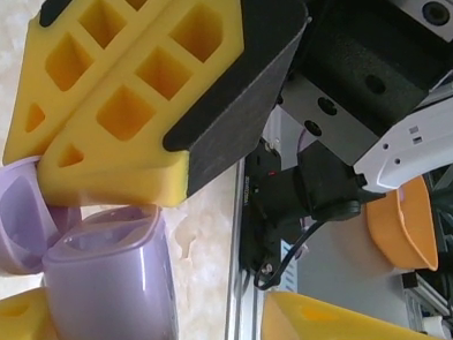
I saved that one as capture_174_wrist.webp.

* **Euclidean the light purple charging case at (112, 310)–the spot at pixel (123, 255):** 0.01 metres
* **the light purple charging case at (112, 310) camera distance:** 0.07 metres
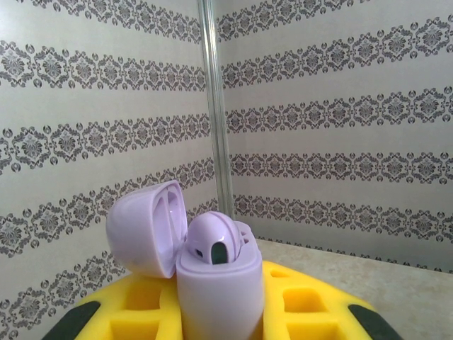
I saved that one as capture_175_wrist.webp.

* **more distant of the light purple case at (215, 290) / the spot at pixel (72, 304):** the spot at pixel (72, 304)
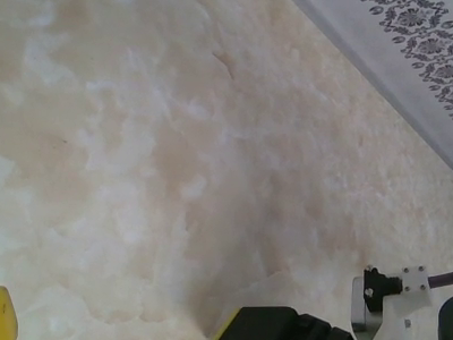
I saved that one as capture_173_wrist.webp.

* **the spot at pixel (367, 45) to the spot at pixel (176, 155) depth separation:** 0.22 metres
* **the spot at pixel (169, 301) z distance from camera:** 0.29 metres
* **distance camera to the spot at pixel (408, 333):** 0.28 metres
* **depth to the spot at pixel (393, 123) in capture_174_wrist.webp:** 0.13 metres
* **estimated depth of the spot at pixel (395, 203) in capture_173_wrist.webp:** 0.56 metres
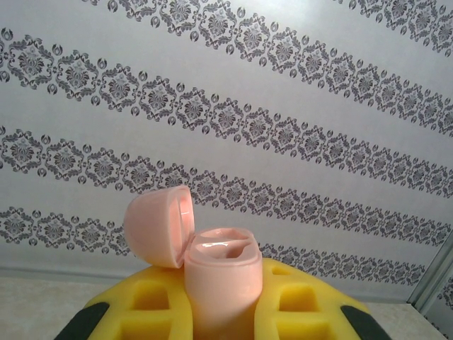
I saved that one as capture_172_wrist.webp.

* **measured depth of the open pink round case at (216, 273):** 0.06 metres
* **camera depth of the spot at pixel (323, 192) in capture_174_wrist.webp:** 0.51 metres
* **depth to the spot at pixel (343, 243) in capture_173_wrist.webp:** 0.46 metres
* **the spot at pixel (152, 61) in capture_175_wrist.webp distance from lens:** 0.68 metres
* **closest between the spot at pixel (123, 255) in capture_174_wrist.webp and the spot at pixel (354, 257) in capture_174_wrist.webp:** the spot at pixel (123, 255) in capture_174_wrist.webp
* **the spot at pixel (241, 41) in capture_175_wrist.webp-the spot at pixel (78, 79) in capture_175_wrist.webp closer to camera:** the spot at pixel (78, 79) in capture_175_wrist.webp
